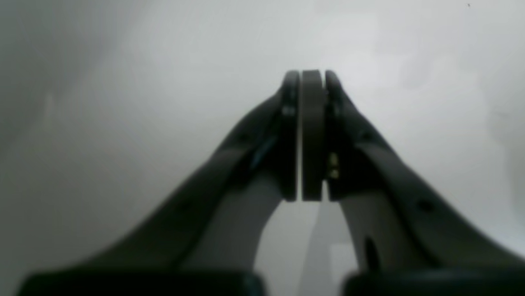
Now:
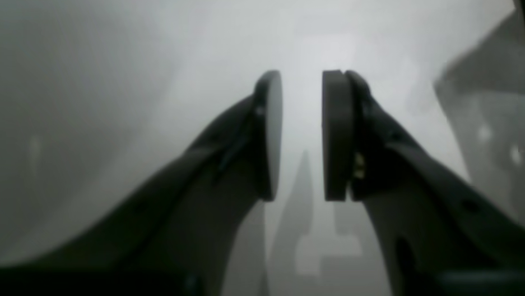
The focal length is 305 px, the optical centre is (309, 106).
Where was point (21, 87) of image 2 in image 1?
[68, 118]
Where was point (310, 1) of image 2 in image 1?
[313, 23]
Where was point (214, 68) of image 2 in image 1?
[232, 89]
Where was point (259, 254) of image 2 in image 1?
[283, 255]
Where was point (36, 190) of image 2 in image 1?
[85, 207]
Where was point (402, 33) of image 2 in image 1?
[399, 46]
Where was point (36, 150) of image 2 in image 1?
[84, 172]
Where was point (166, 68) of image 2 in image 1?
[191, 93]
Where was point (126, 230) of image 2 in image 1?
on the gripper
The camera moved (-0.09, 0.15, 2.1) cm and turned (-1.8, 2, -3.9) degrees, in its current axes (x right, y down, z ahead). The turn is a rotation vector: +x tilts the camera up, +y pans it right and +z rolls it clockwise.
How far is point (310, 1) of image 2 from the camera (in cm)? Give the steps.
Same point in image 1: (313, 23)
Lens distortion: small
Corrected for the turn = (313, 23) rotated by (1.8, -2, 3.9) degrees = (308, 13)
Disparity in y = 13 - 1 = 12 px
Pixels from centre = 13 - 106 = -93 px
Depth = (focal length * move down - pixels from centre * move ahead) / disparity = (305 * 0.15 - (-93) * 2.1) / 12 = (45.75 - (-195.3)) / 12 = 241.05 / 12 = 20.1 cm
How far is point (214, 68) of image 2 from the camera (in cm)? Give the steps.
Same point in image 1: (232, 89)
Lens distortion: small
Corrected for the turn = (232, 89) rotated by (1.8, -2, 3.9) degrees = (222, 74)
Disparity in x = 222 - 214 = 8 px, too small to triangulate
Depth by eye: about 18.5 cm
